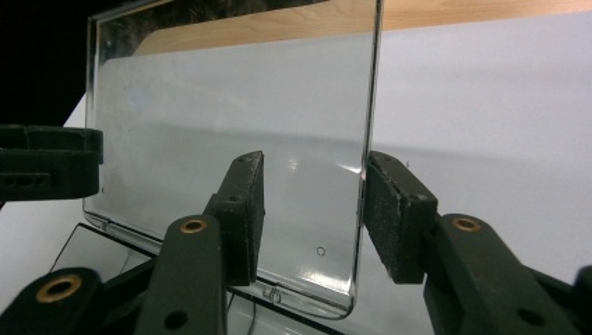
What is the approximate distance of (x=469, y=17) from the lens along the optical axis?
21.8 cm

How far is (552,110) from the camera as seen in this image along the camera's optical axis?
0.477 feet

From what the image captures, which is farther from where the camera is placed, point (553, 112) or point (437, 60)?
point (437, 60)

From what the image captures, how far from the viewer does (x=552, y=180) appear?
0.13 metres

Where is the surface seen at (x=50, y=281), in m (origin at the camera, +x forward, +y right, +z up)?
(0.056, -0.045, -0.021)

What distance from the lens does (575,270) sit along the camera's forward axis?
0.373 feet

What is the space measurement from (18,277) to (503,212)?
0.37 m

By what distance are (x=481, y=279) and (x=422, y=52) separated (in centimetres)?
18.1

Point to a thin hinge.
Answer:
(272, 293)

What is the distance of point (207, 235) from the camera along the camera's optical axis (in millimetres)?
66

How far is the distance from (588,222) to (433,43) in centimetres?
13.2

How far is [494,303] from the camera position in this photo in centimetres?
4.7

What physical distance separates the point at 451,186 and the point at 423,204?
9.2 centimetres

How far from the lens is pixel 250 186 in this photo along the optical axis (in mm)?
80

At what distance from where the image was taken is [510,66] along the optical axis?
0.17 metres

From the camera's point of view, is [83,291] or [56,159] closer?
[83,291]

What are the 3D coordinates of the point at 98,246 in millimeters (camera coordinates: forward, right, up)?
(196, -128, -52)

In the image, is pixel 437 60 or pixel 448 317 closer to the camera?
pixel 448 317
